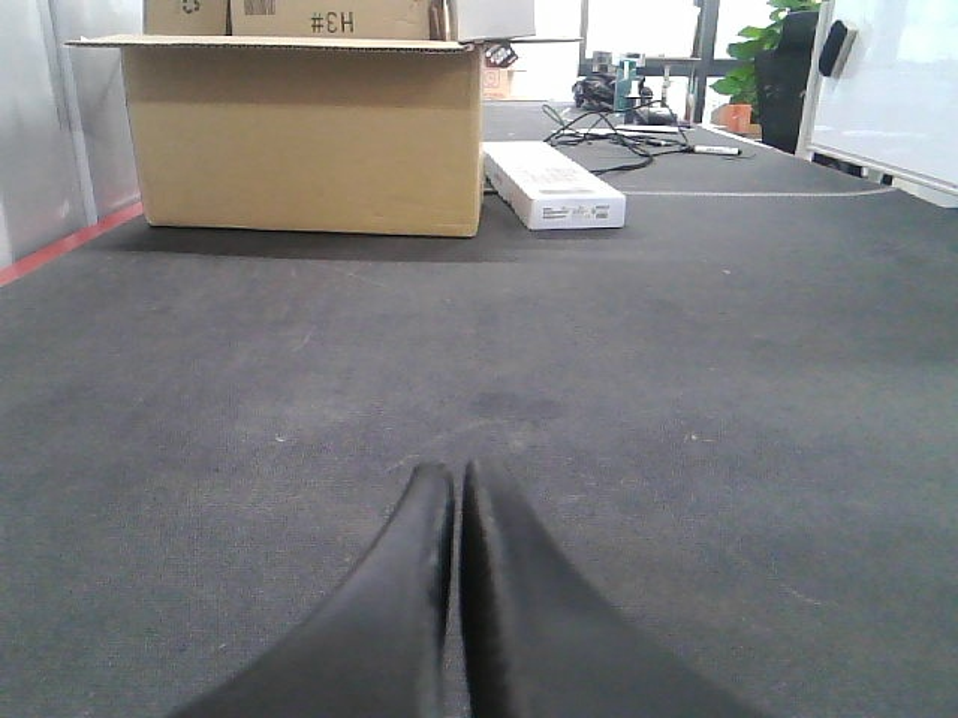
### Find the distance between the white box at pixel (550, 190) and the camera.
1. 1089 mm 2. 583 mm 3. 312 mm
1

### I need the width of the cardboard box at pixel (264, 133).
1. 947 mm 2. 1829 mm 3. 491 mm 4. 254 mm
4

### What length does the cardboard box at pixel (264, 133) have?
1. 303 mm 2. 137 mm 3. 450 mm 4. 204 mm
3

